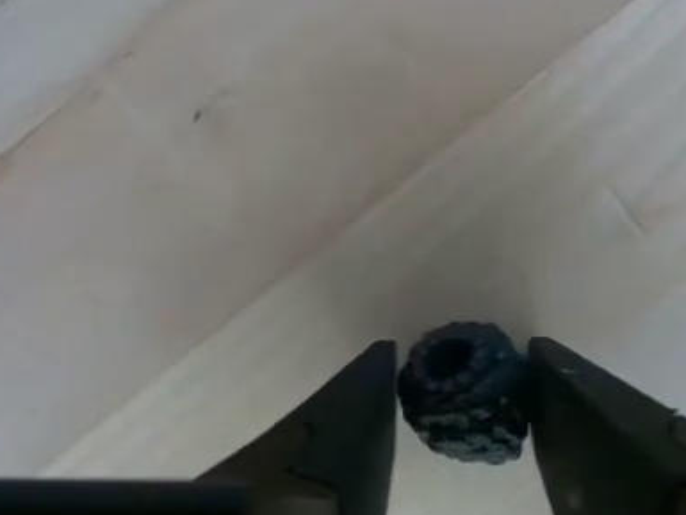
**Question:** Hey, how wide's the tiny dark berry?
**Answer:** About 2.1 cm across.

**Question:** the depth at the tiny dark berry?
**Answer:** Roughly 9.2 cm from the viewpoint.

